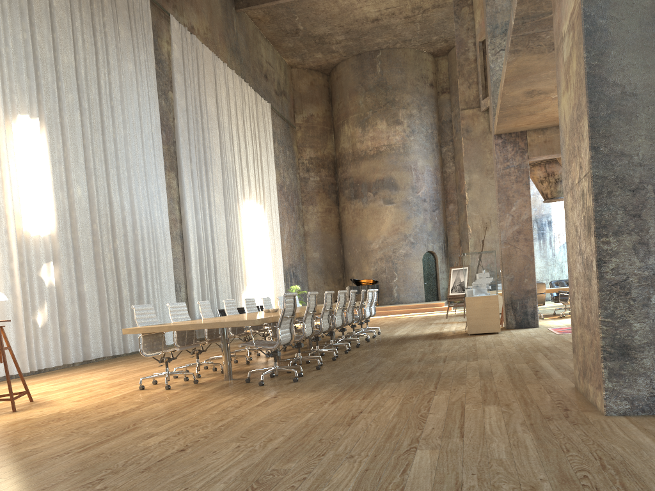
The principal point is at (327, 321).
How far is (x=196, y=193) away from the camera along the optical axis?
50.9 ft

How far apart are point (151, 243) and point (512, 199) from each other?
8041 millimetres

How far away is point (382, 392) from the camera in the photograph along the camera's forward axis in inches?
209

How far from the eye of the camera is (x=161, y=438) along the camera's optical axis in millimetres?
4118

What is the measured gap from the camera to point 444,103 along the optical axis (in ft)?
85.4

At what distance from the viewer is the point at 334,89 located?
26346 millimetres

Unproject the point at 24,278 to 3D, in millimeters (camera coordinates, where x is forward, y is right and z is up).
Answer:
(9332, -5028, 715)

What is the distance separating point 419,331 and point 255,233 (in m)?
8.97

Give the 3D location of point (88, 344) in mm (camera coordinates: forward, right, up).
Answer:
(10742, -4565, -436)

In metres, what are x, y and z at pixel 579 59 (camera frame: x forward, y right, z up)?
(3.79, 1.70, 1.77)

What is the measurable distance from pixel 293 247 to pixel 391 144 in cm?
628

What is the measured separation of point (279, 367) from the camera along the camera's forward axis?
6559 mm

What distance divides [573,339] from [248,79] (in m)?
18.8

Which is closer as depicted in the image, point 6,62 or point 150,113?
point 6,62

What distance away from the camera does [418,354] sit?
8162 millimetres

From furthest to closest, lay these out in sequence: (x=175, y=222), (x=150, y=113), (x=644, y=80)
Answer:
(x=175, y=222)
(x=150, y=113)
(x=644, y=80)

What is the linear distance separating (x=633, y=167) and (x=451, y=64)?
2447cm

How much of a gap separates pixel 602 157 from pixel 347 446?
2.50 meters

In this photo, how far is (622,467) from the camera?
9.01 feet

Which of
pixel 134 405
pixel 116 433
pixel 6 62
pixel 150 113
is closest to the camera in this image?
pixel 116 433

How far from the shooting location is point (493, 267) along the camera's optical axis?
50.5 meters

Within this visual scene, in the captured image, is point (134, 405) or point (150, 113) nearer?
point (134, 405)

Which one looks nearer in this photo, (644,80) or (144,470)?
(144,470)
